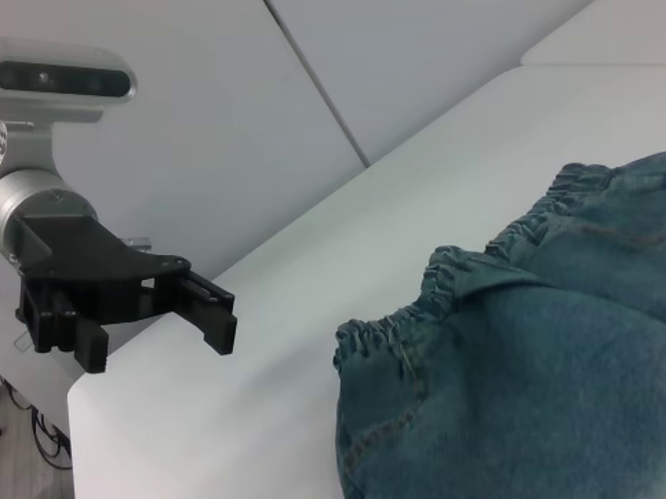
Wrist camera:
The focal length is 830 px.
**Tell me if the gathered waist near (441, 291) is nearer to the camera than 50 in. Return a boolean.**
True

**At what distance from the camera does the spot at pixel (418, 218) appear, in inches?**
28.8 in

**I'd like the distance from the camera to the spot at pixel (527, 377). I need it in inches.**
17.6 in

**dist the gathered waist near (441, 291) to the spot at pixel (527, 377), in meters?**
0.100 m

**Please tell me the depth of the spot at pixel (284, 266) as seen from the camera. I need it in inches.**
32.0 in

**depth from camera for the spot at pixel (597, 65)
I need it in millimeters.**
804 mm

